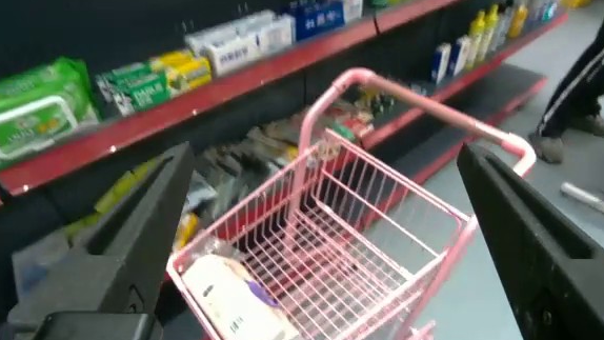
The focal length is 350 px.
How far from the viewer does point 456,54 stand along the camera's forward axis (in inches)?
53.30

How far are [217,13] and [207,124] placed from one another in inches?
12.83

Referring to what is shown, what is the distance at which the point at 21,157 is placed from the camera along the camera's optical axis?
21.77 inches

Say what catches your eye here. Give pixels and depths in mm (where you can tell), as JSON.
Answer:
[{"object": "white soft-wrapped pack", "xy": [230, 293], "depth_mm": 552}, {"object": "pink wire cart", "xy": [415, 98]}]

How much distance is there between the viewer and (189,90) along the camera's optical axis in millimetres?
690

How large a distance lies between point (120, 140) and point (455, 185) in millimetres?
1480

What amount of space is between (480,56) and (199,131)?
119.8 centimetres

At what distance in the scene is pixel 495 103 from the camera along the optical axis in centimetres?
196.4

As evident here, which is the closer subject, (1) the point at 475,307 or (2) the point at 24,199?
(2) the point at 24,199

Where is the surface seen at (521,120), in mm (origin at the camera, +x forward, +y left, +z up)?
(2007, -1268, 287)

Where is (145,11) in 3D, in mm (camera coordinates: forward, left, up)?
(845, 389, 395)

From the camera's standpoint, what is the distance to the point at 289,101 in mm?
1256

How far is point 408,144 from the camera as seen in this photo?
1658 millimetres

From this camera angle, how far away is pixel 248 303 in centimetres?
54.1

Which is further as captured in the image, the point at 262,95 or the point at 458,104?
the point at 458,104

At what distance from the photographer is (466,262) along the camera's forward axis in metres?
1.369

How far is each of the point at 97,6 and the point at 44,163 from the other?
42.1 cm

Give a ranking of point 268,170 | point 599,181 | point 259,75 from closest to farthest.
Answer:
point 259,75
point 268,170
point 599,181
